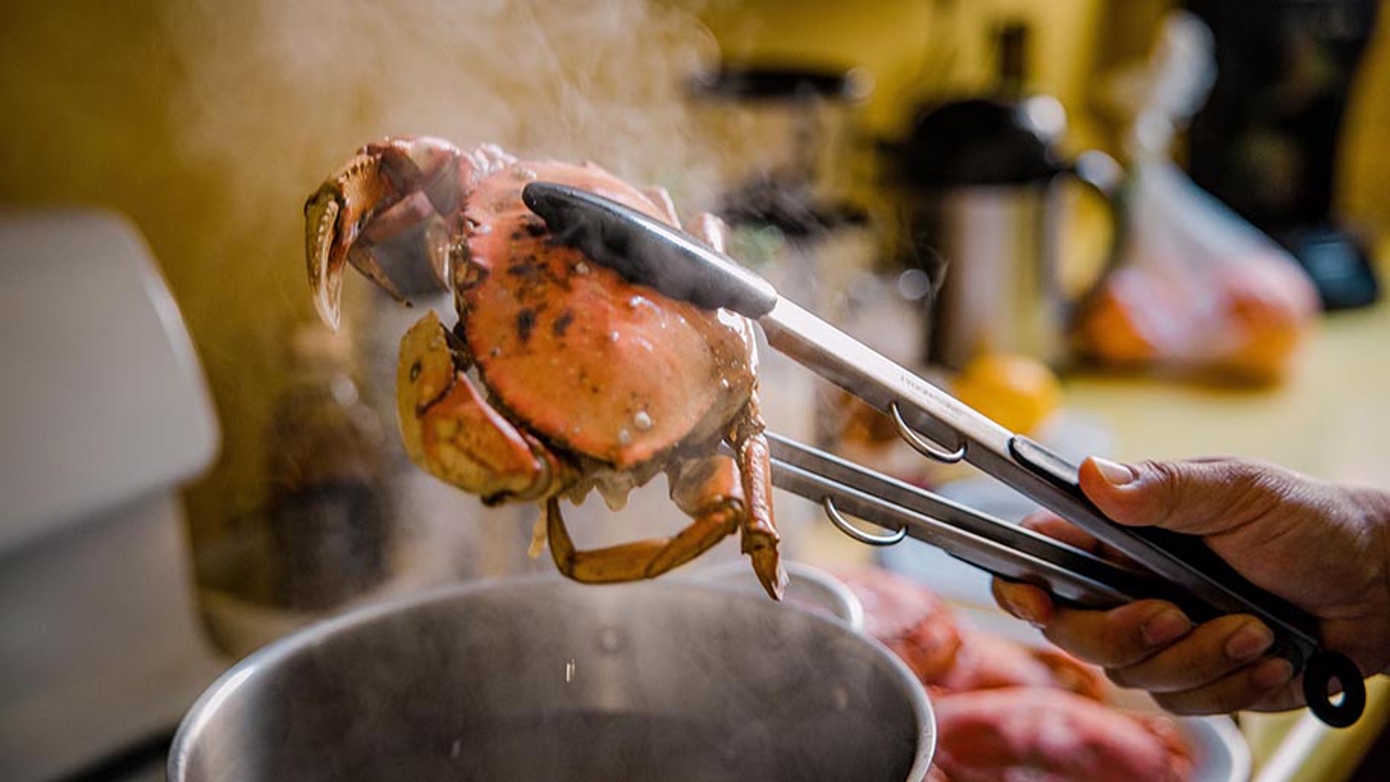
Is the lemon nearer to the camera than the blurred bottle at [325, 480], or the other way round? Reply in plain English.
That's the blurred bottle.
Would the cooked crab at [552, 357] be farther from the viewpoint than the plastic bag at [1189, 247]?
no
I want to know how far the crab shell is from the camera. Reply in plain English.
I'd say 0.635 m.
